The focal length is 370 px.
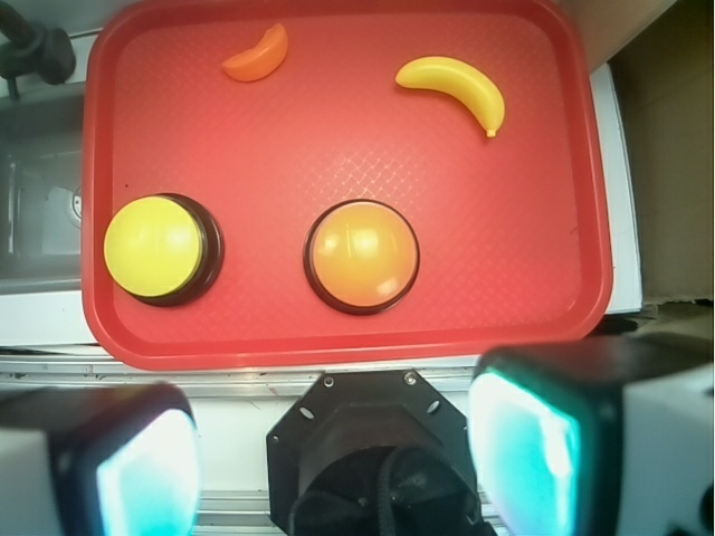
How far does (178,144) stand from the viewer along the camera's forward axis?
31.4cm

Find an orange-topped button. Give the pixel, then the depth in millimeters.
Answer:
[363,256], 279 millimeters

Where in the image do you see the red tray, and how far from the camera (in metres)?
(334, 146), 0.316 metres

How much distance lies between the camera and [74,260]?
323 millimetres

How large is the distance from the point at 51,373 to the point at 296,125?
12.51 inches

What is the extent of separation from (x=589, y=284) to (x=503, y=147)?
0.460 feet

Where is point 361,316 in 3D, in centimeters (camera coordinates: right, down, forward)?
(1.8, 3.6, 31.2)

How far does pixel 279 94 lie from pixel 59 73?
210mm

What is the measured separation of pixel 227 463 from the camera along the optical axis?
1.035ft

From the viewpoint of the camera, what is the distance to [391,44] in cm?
32.0

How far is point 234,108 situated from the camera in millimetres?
316

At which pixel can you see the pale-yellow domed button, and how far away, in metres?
[155, 248], 0.269 metres

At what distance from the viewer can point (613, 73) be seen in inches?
13.35

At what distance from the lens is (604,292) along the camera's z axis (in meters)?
0.302

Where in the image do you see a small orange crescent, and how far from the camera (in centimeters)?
[258,58], 30.3 centimeters

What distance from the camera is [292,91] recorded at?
31.7 cm

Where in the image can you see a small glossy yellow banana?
(456, 92)

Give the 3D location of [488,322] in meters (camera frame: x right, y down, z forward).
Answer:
(0.127, 0.042, 0.312)

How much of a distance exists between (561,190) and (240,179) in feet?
0.924
